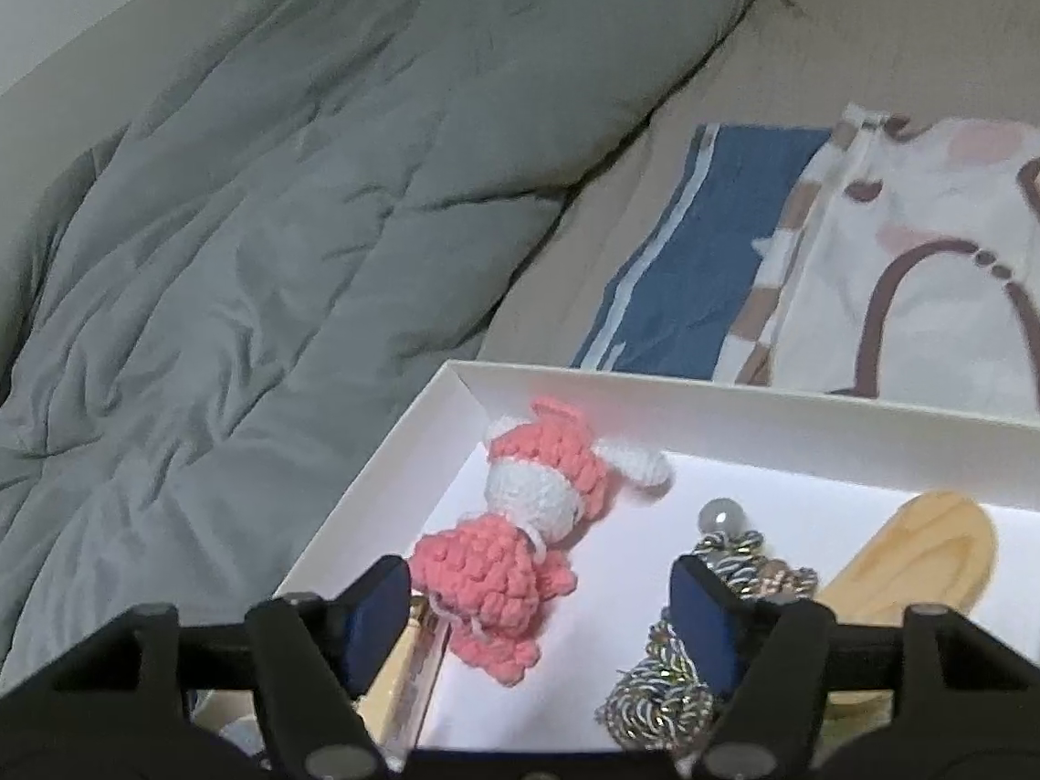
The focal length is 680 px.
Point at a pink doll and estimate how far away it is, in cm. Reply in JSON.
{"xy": [488, 572], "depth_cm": 25.2}
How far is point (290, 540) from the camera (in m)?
0.346
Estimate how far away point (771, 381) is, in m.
0.307
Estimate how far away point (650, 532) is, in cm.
28.8
